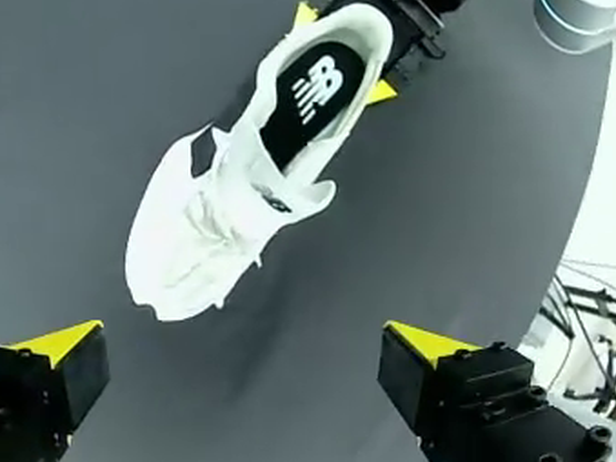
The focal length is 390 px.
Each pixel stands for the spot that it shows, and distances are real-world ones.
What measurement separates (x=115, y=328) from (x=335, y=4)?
1.178 feet

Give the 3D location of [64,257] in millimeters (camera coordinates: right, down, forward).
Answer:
(-219, 30, 299)

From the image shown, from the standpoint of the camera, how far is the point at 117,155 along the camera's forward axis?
0.305m

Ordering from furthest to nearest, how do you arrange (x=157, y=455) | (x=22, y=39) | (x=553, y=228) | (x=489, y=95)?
(x=553, y=228) > (x=489, y=95) > (x=157, y=455) > (x=22, y=39)

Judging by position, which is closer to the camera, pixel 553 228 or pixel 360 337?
pixel 360 337

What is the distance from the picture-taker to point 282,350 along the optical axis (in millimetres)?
363

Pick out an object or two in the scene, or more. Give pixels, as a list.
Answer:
- shoe [249,177]

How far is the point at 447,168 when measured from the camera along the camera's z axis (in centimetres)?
39.7

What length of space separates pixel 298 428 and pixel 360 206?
0.795ft

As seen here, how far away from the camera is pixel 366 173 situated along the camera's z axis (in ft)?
1.215

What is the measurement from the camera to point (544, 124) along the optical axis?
1.450 feet

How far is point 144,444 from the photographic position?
1.096 feet

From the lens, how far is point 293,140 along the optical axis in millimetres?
310

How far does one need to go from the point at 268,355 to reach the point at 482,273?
0.260 meters

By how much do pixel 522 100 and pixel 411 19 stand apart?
23.4 cm

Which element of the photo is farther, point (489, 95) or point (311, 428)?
point (489, 95)

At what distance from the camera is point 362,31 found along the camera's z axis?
0.267 meters

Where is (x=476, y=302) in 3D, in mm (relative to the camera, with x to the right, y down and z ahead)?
(203, 89, 424)
